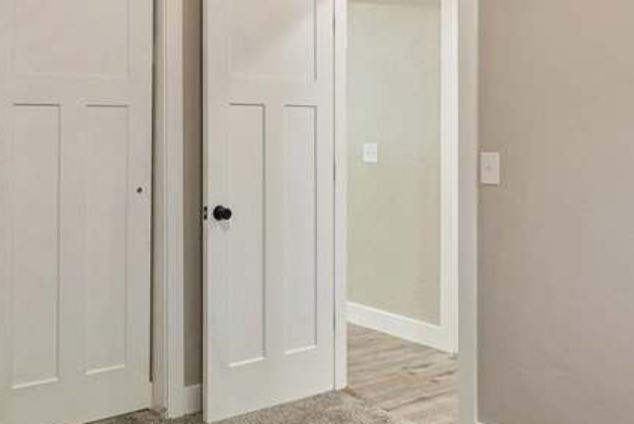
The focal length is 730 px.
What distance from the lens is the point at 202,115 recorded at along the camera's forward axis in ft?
10.6

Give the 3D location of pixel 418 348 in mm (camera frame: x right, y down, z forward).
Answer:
(579, 824, 4712)

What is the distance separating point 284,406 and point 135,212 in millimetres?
1141

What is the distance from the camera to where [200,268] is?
331cm

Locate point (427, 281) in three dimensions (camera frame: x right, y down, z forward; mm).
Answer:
(651, 430, 4826)

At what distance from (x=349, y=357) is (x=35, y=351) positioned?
2.07m

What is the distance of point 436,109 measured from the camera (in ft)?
15.5

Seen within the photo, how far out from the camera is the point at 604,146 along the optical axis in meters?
2.69

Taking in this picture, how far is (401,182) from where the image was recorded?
4.97 m

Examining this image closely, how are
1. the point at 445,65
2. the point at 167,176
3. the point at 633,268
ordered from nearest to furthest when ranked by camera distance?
the point at 633,268 < the point at 167,176 < the point at 445,65

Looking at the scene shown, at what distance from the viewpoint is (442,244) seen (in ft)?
15.4

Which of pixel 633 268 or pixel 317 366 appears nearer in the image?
pixel 633 268

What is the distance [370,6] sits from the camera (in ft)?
16.5

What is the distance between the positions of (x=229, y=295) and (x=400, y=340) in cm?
193

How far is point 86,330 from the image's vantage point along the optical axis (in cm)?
304

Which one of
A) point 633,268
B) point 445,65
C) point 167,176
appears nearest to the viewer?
point 633,268

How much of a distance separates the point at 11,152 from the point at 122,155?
0.51 m

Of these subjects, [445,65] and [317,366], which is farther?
[445,65]

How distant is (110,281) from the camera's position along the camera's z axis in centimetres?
310

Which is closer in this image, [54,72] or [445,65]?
[54,72]

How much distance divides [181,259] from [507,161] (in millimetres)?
1397

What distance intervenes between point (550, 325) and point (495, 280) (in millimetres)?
257

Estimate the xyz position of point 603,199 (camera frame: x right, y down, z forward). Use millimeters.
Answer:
(941, -51, 2706)
